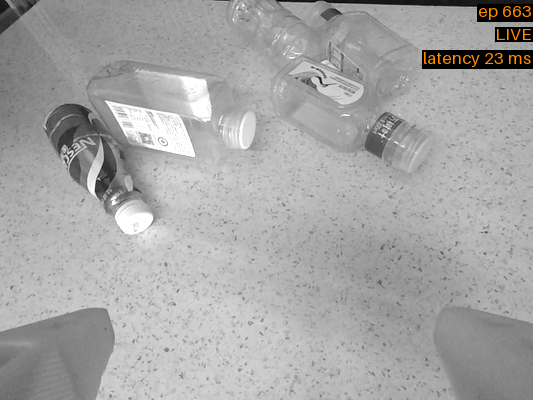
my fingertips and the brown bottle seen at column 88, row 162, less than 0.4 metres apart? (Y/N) Y
